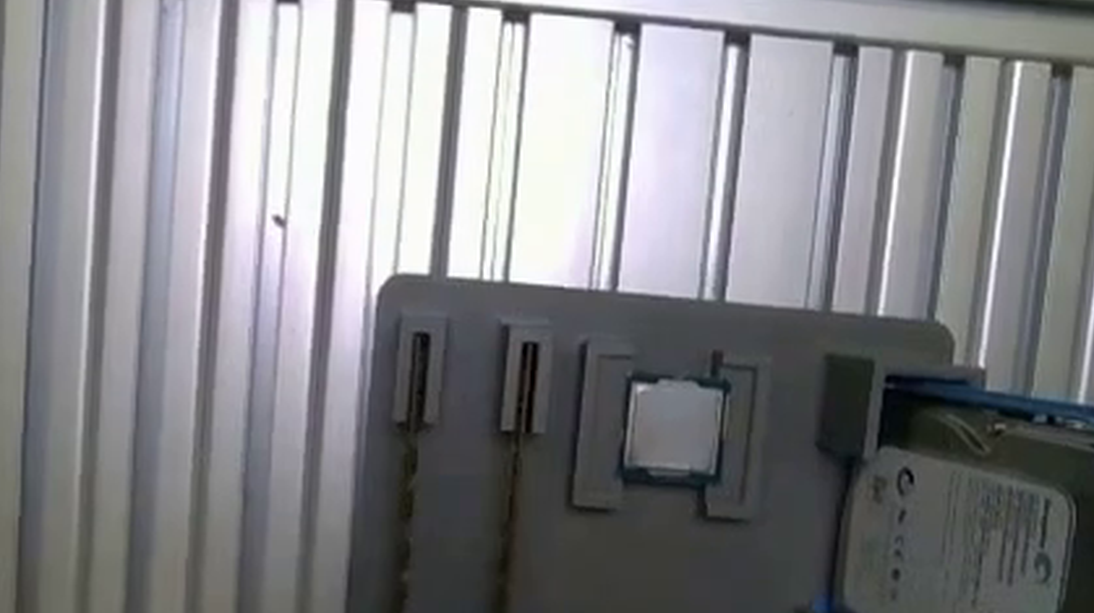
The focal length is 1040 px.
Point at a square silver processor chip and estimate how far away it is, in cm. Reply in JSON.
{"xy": [672, 431], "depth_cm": 35.5}
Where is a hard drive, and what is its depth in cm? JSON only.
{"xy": [988, 562], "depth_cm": 28.1}
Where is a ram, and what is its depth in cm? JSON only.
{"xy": [510, 533], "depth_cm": 36.3}
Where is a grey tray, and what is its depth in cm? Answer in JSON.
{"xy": [648, 601], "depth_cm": 37.1}
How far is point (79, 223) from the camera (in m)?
0.360
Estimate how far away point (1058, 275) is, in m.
0.374
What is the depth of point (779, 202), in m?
0.367
